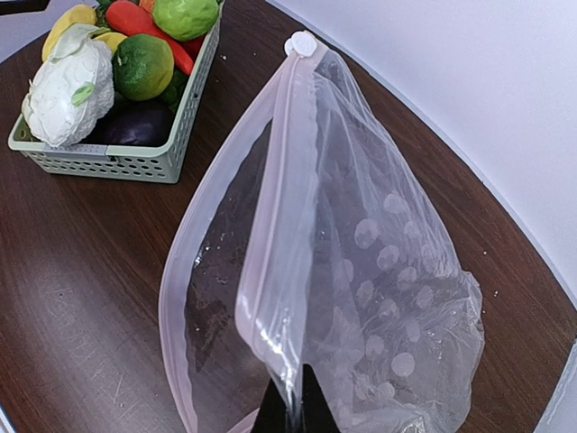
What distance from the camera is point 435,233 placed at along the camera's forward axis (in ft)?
1.184

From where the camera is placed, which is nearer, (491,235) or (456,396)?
(456,396)

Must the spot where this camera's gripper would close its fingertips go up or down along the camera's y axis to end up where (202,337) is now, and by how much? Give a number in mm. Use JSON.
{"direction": "down", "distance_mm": 66}

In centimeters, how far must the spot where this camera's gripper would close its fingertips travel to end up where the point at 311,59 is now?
13.3

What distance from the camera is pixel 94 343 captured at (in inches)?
9.84

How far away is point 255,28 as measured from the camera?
459 mm

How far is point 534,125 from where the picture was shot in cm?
31.9

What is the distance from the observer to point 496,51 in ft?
0.991

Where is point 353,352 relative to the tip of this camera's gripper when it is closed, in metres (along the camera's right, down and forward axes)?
(0.062, 0.088, 0.200)

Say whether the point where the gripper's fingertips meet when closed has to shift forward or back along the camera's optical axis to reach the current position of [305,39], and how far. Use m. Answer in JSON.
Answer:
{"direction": "forward", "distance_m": 0.044}

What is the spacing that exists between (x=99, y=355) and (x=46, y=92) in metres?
0.262

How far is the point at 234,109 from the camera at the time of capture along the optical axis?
38.2 centimetres

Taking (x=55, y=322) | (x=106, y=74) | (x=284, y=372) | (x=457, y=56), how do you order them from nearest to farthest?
1. (x=284, y=372)
2. (x=106, y=74)
3. (x=55, y=322)
4. (x=457, y=56)

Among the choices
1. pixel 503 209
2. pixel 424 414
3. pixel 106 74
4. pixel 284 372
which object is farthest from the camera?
pixel 503 209

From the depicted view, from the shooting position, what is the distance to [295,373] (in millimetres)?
76

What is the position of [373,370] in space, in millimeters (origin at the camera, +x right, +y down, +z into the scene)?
(85, 164, 287)

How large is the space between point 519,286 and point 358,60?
1.471 feet

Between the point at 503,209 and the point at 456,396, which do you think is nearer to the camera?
the point at 456,396

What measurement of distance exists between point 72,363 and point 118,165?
0.716 feet

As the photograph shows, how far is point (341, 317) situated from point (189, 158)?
248mm

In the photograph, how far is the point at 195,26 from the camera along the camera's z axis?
11.42 inches

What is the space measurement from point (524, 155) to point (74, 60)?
1.844ft

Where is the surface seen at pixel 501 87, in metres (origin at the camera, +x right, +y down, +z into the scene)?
(0.287, -0.174, 0.328)

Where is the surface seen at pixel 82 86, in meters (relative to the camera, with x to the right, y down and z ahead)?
(-0.181, -0.111, 0.204)

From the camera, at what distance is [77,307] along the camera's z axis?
0.851 ft

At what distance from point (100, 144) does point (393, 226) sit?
0.344m
